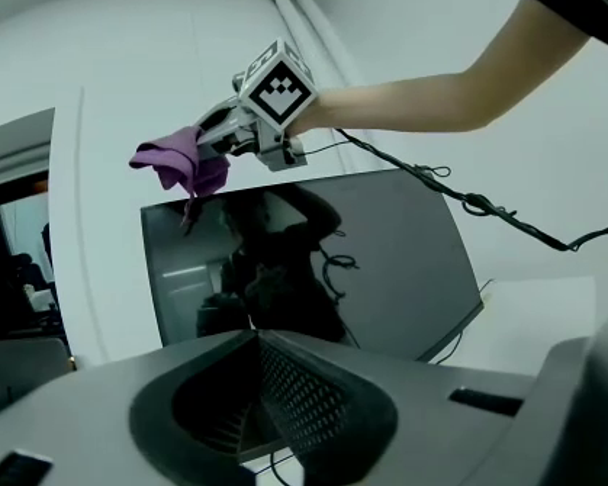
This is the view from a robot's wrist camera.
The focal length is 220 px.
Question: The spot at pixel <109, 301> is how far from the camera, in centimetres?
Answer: Around 47.6 cm.

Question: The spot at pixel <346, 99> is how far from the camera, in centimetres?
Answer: Around 23.7 cm.

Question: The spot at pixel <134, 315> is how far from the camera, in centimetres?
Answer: Around 50.7 cm.

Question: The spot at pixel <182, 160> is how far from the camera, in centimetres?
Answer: Around 23.7 cm.

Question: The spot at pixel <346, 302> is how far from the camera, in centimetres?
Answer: Around 33.3 cm.

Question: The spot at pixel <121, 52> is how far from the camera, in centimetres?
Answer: Around 50.8 cm.

